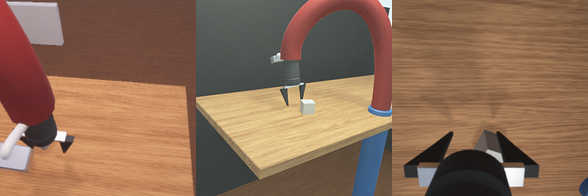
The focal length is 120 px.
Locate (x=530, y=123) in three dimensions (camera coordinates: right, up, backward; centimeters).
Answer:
(6.8, -4.3, -20.5)

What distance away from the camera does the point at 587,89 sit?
7.75 inches

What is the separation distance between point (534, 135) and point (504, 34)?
0.17m

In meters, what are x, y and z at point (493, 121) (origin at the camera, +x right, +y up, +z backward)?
(0.005, -0.039, -0.192)

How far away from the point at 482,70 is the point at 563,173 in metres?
0.28

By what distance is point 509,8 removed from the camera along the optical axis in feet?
0.46

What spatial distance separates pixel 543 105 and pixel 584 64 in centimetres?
8.0

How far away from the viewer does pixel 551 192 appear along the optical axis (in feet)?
0.94

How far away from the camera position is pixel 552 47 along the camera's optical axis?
0.16m

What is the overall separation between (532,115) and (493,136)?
0.241 ft

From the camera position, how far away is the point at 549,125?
0.21 m

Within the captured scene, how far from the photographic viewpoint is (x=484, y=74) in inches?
6.39

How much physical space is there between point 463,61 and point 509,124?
0.12 meters

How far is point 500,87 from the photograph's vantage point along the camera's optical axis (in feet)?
0.57

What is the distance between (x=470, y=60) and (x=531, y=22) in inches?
3.48

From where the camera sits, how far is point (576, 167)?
0.871 feet

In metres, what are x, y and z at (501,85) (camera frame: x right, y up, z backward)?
(0.016, 0.018, -0.172)

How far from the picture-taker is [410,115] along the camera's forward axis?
166 mm
